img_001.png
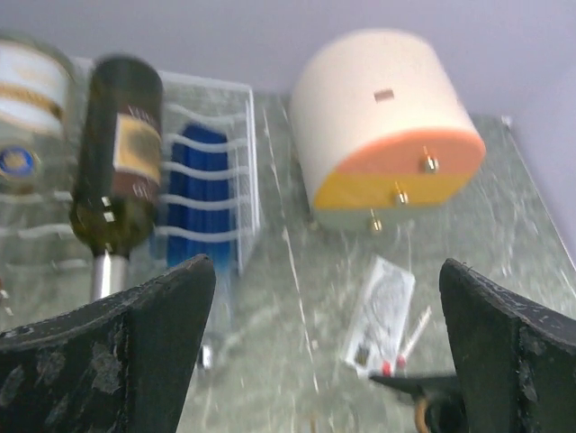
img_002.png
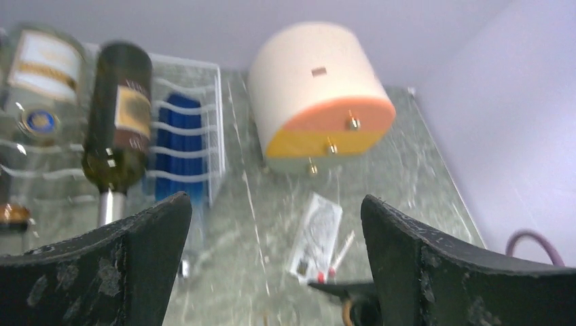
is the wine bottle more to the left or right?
Left.

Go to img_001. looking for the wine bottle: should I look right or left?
Left.

